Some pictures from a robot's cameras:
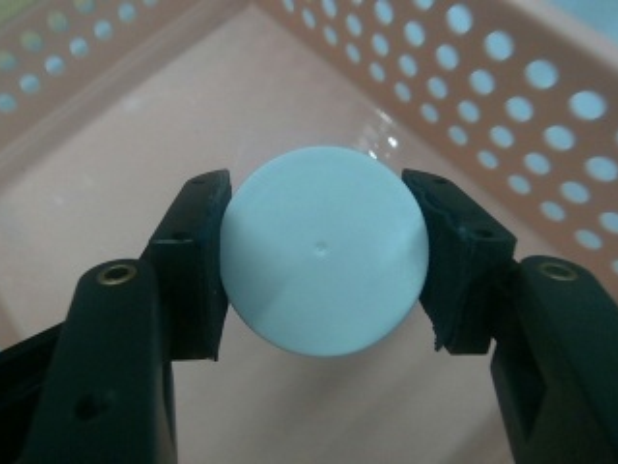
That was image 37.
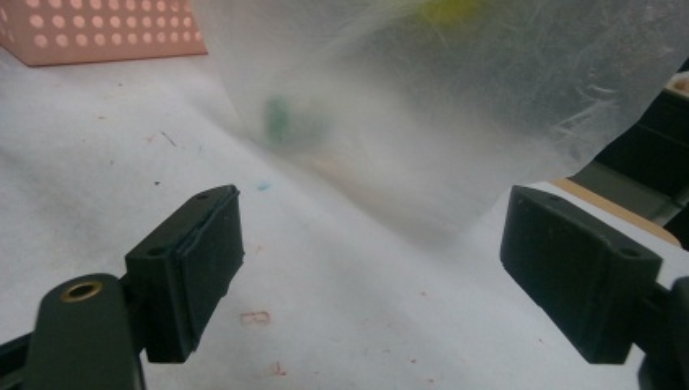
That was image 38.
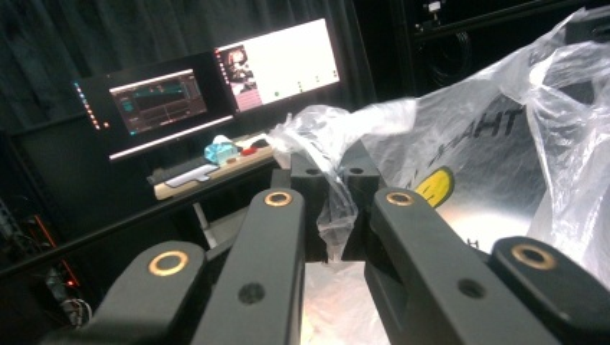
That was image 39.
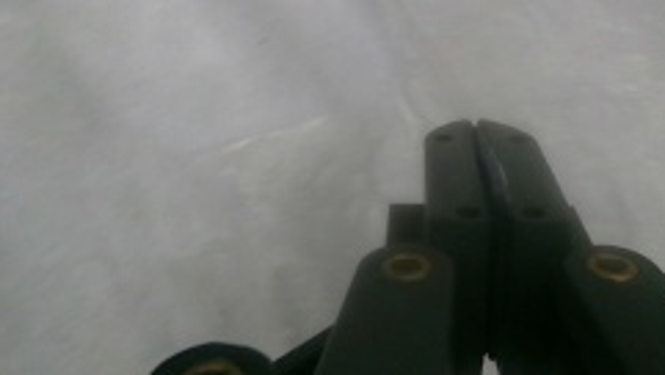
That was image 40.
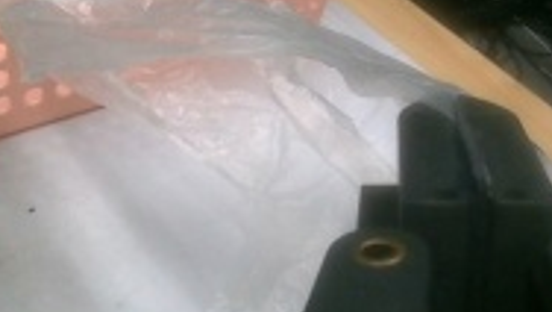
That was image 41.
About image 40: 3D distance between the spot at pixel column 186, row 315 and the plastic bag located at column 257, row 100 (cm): 4.9
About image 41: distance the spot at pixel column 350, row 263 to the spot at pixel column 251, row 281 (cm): 23.6
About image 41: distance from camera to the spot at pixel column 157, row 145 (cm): 35.3
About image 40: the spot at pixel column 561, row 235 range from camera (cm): 7.6
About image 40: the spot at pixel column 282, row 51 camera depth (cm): 14.5
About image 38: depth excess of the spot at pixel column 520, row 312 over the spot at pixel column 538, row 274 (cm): 13.6
